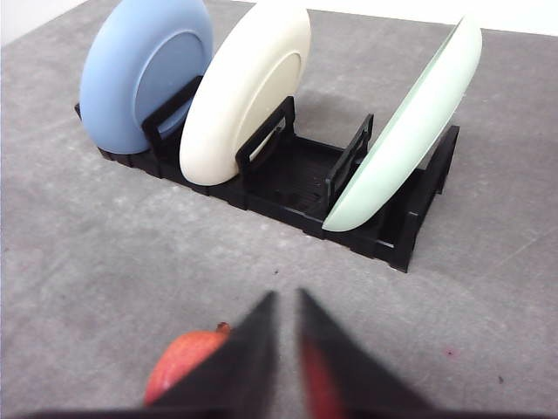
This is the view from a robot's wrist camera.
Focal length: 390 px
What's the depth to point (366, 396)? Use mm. around 83 millimetres
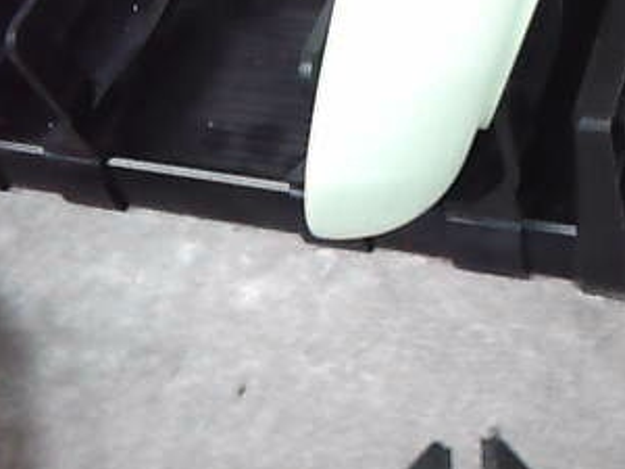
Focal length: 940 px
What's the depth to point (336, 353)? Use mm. around 280 millimetres
